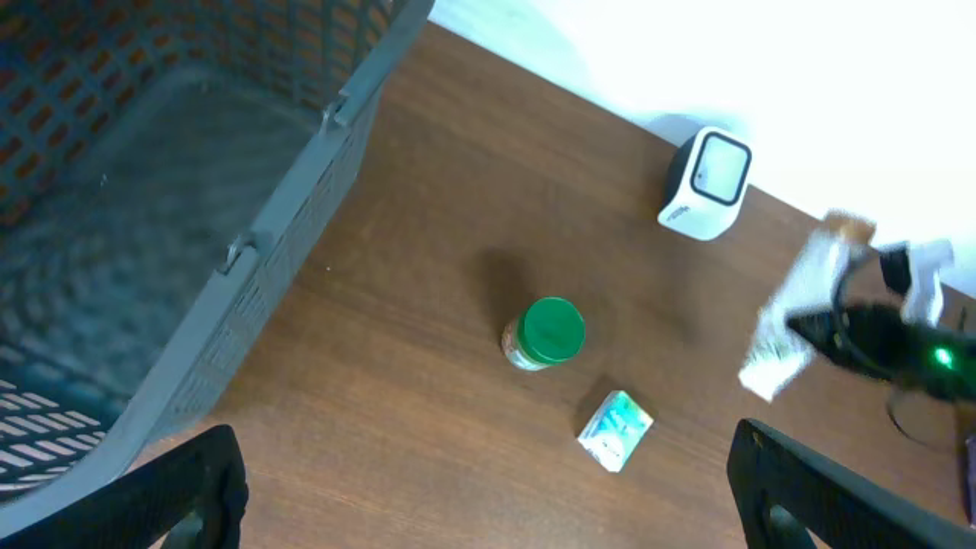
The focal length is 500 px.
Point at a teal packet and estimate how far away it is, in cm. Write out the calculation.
Location: (618, 426)
Edge pixels: (595, 458), (636, 402)
Size in pixels = sqrt((636 - 595)^2 + (458 - 402)^2) = 69 px
Actual size ≈ 7.6 cm
Distance = focal length * actual size / size in pixels = 500 * 7.6 / 69 = 55.1 cm
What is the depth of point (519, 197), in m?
0.637
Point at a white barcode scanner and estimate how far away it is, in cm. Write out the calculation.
Location: (712, 159)
Edge pixels: (690, 235), (722, 130)
Size in pixels = sqrt((722 - 690)^2 + (235 - 130)^2) = 110 px
Actual size ≈ 14.2 cm
Distance = focal length * actual size / size in pixels = 500 * 14.2 / 110 = 64.5 cm
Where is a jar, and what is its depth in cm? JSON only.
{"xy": [543, 336], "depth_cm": 50.0}
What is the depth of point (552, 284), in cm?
61.1
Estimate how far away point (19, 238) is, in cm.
46.1
